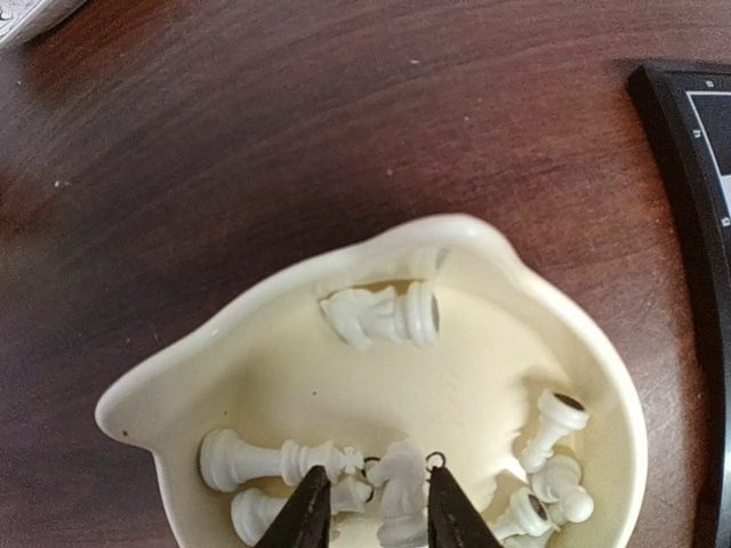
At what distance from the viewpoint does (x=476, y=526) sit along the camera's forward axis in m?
0.064

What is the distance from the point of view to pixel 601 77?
0.114 m

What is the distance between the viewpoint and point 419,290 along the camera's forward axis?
0.095 metres

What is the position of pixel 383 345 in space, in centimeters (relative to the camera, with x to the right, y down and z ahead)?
(0.2, 1.7, 10.7)

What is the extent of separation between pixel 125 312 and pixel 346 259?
10.5cm

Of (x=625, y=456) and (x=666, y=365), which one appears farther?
(x=666, y=365)

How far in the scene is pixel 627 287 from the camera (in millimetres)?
110

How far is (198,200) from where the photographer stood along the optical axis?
0.417 feet

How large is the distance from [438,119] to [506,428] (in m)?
0.100

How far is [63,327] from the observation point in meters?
0.132

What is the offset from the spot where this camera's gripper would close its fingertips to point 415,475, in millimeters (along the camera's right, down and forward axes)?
(10, 0, 5)

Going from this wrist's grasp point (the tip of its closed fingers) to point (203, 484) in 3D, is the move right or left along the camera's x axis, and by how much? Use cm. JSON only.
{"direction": "left", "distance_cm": 5.2}

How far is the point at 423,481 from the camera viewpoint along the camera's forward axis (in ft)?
0.324

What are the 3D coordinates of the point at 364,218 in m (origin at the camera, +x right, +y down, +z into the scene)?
(-0.003, -0.021, 0.120)

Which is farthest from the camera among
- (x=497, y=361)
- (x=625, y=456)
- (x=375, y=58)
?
(x=375, y=58)

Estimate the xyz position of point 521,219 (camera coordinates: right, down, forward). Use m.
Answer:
(0.046, -0.021, 0.115)

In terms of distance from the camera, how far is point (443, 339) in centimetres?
10.5

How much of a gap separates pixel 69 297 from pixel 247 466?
0.114 metres

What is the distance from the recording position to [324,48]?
0.125 m

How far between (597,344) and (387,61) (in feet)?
0.375

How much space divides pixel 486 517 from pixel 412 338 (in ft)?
0.204

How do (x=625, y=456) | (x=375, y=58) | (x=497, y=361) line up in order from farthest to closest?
(x=375, y=58)
(x=497, y=361)
(x=625, y=456)

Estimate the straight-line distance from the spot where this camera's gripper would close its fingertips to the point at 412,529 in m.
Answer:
0.017

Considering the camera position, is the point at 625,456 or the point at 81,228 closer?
the point at 625,456

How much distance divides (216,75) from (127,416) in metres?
0.129

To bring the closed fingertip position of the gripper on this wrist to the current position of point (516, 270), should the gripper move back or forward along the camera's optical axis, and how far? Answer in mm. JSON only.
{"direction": "back", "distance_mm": 23}
